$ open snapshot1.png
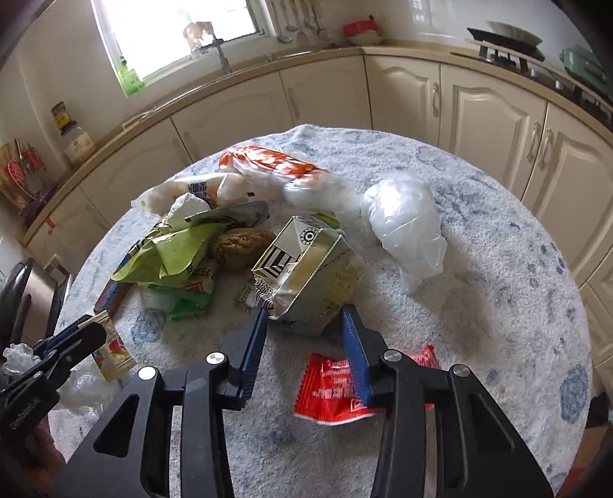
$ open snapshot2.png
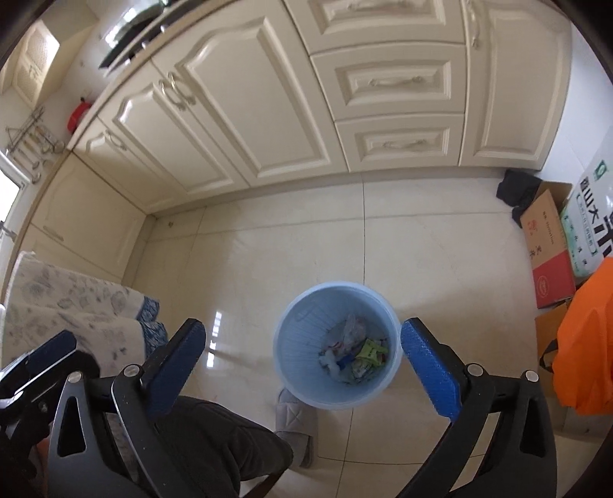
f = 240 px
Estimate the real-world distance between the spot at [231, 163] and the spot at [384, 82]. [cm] 59.7 cm
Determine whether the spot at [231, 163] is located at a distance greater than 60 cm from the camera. yep
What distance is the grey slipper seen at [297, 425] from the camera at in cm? 49.7 cm
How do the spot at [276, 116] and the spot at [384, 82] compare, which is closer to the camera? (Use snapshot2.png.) the spot at [384, 82]
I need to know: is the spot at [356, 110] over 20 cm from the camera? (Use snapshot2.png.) yep
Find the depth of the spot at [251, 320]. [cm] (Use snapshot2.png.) 76.2 cm
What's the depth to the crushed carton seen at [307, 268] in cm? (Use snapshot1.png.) 11.0 cm
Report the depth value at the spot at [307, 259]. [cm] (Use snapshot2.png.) 79.2 cm
